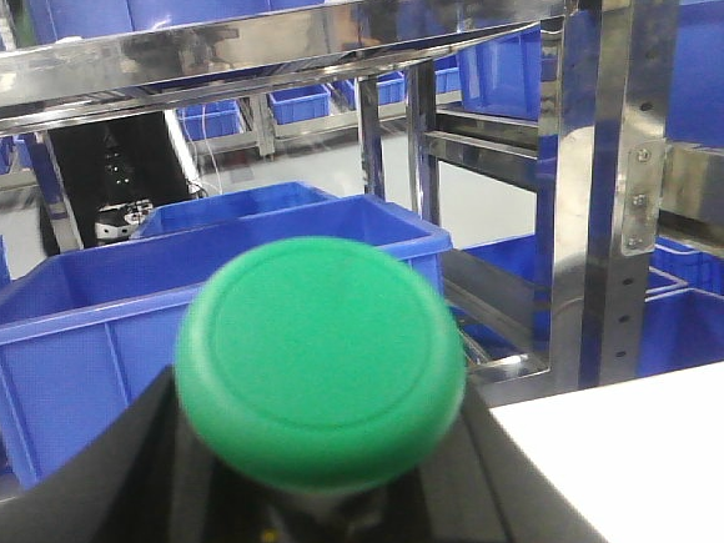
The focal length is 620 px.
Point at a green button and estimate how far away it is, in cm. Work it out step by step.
Location: (320, 368)
Opposite edges: (176, 365), (463, 365)
Size in pixels = 463 - 176 = 287 px
Real size: about 3.8 cm
Depth = focal length * real size / size in pixels = 620 * 3.8 / 287 = 8.2 cm
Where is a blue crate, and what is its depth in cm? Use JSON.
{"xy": [195, 212], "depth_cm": 127.6}
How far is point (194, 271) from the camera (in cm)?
87.6
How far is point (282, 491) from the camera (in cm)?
7.7
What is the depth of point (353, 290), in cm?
8.7
